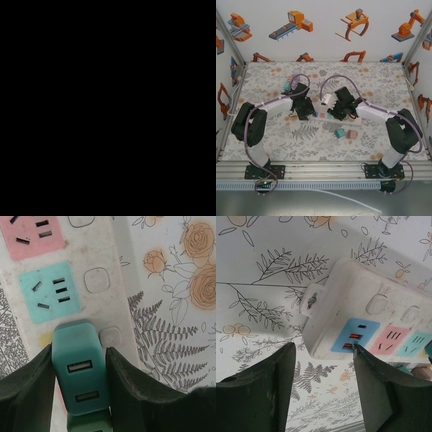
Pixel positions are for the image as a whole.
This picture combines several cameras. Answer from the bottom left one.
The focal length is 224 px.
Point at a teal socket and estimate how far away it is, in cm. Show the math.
Pixel: (50, 291)
Opposite edges: (24, 300), (75, 285)
Apparent span = √((75 - 24)² + (300 - 285)²) = 53 px
True span ≈ 3.4 cm
Distance = focal length × true span / apparent span = 224 × 3.4 / 53 = 14.4 cm
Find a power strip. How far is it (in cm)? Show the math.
Pixel: (72, 249)
Opposite edges: (3, 286), (118, 262)
Apparent span = √((118 - 3)² + (286 - 262)²) = 117 px
True span ≈ 7.5 cm
Distance = focal length × true span / apparent span = 224 × 7.5 / 117 = 14.4 cm
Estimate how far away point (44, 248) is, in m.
0.137
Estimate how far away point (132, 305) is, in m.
0.187
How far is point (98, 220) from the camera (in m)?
0.137
